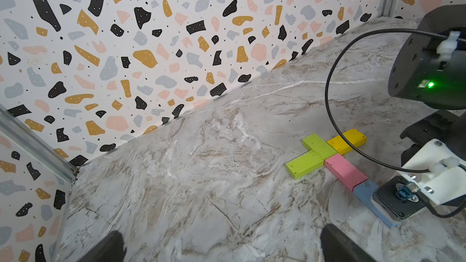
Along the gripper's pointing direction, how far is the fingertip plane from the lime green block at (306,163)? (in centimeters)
About 21.8 cm.
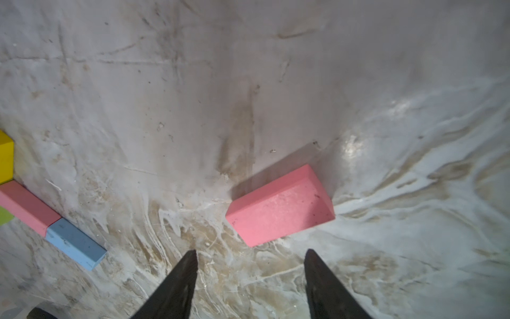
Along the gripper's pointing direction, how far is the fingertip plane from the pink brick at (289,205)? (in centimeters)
About 1.5 cm.
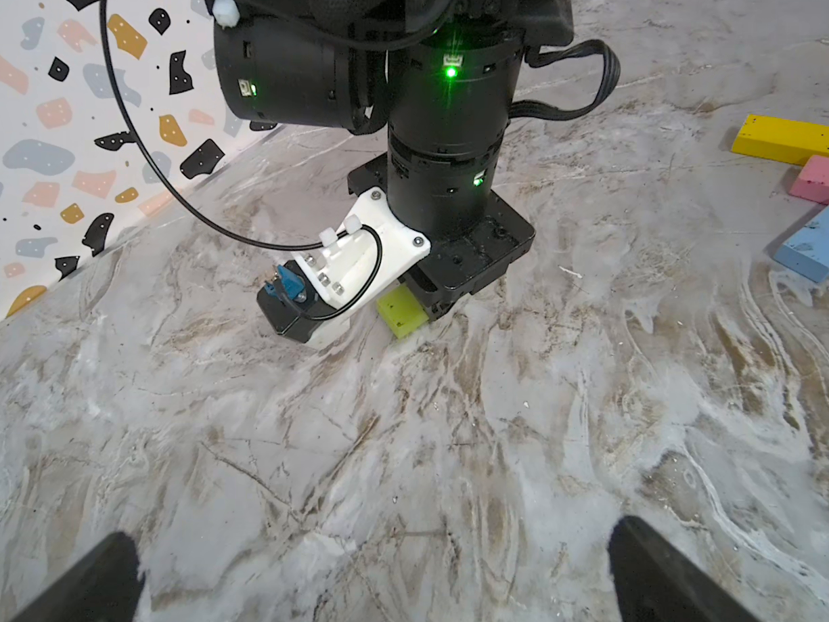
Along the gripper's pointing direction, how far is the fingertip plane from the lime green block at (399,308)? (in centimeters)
About 23.3 cm.
